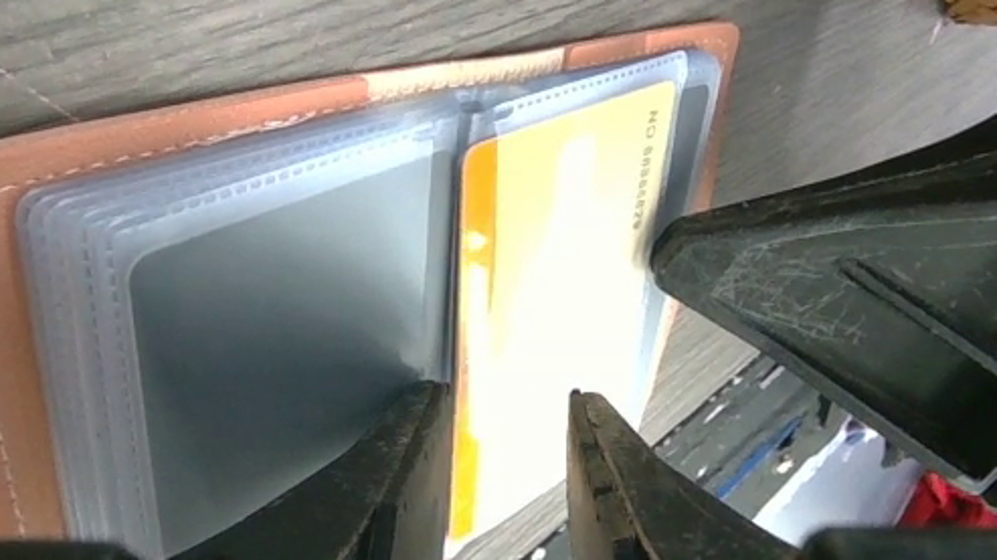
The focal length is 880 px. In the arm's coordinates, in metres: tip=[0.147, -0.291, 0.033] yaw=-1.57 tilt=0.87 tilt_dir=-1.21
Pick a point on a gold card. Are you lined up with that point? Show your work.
Gold card: at (569, 176)
Spot straight below the gripper: (462, 378)
Error right in the picture: about 0.027 m
Error up in the picture: about 0.030 m
Picture right, in the arm's axes = (cos(yaw), sin(yaw)) = (cos(-1.57), sin(-1.57)) = (0.001, -1.000)
Picture up, in the arm's axes = (-sin(yaw), cos(yaw)) = (1.000, 0.001)
Move = error right * picture right + error up * picture up = 0.027 * (0.001, -1.000) + 0.030 * (1.000, 0.001) = (0.030, -0.027) m
New position = tip + move = (0.147, -0.291) + (0.030, -0.027) = (0.177, -0.318) m
Length of the move = sqrt(0.030^2 + (-0.027)^2) = 0.040 m
Lined up (within 0.02 m)? 0.040 >= 0.02, so no
